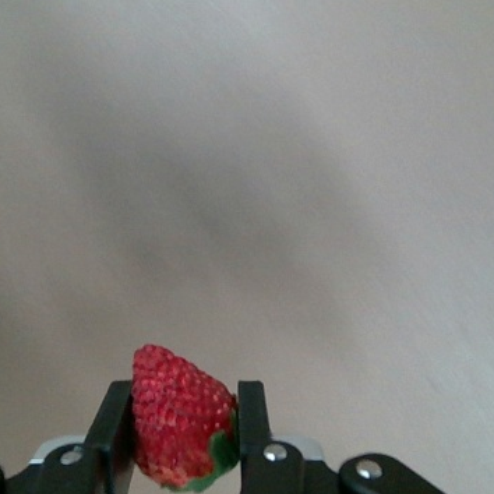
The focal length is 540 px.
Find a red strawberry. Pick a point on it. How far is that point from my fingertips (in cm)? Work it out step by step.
Where the fingertips would meet: pixel (187, 410), depth ≈ 16.4 cm
Red strawberry: pixel (180, 436), depth ≈ 13.2 cm
Forward = object depth − fingertip depth = 13.2 − 16.4 = -3.2 cm
Right of the fingertips ≈ 0.0 cm
Down from the fingertips ≈ -0.5 cm
Distance = √(forward² + right² + down²) = √((-3.2)² + 0.0² + (-0.5)²) = 3.2 cm
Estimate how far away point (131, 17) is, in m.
0.282
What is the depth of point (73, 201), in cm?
27.8
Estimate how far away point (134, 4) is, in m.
0.282
